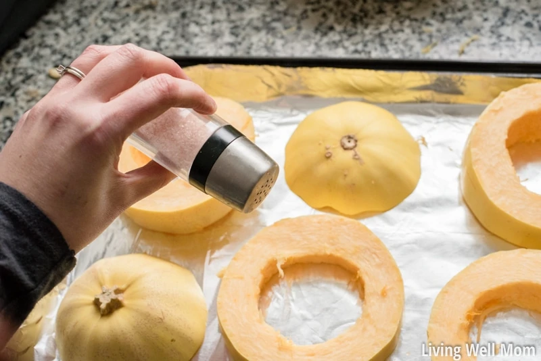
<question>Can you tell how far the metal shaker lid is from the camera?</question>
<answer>17.5in</answer>
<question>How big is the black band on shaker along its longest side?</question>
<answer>1.6in</answer>
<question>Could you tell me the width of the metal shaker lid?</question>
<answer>1.8in</answer>
